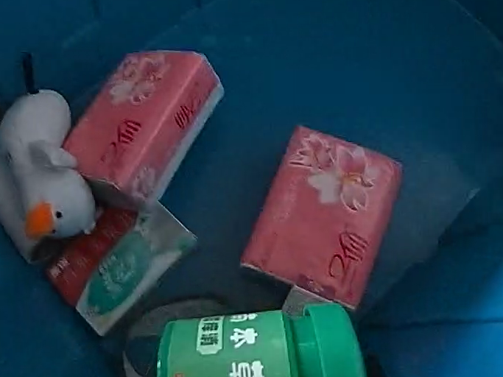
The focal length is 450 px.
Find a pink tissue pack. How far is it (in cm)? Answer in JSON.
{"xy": [318, 233], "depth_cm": 30.9}
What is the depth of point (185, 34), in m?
0.387
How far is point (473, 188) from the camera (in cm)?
37.5
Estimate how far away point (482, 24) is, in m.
0.413
